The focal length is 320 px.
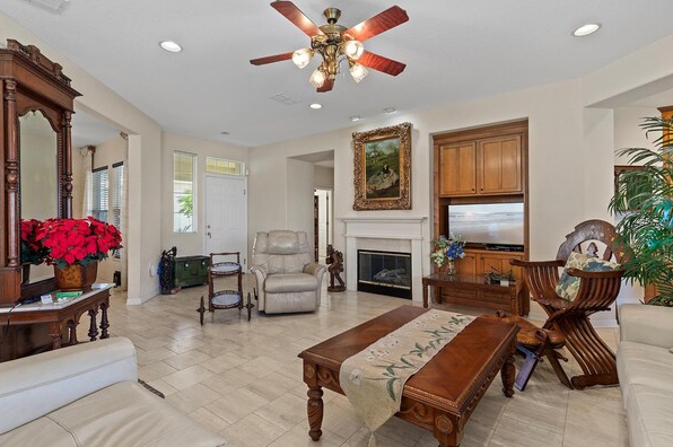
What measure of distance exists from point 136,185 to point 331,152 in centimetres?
326

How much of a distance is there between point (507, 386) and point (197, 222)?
18.6 feet

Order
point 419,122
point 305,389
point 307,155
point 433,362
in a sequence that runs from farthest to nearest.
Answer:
1. point 307,155
2. point 419,122
3. point 305,389
4. point 433,362

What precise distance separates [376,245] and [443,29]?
3.34 m

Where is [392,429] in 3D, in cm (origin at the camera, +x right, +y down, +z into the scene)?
(33, 121, 190)

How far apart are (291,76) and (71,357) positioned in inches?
123

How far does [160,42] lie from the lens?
279 cm

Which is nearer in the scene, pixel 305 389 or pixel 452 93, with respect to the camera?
pixel 305 389

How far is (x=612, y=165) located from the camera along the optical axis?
12.3 ft

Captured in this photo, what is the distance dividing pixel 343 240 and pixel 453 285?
2168 millimetres

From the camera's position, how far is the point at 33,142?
7.53 ft

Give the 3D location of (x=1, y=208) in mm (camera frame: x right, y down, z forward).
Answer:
(-2211, -101, 2076)

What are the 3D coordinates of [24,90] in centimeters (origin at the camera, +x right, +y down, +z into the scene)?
(-218, -92, 220)

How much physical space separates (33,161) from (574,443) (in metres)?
3.95

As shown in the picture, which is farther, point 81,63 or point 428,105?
point 428,105

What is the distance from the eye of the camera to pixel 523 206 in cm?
429

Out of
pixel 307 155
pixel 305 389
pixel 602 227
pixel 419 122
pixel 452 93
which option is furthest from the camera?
pixel 307 155

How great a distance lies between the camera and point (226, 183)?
22.1 feet

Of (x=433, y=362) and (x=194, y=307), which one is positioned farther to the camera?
(x=194, y=307)

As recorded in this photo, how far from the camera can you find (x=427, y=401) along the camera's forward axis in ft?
4.58

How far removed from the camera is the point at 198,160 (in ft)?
20.5

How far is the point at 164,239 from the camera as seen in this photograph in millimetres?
5737

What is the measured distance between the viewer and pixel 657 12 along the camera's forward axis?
8.18 ft
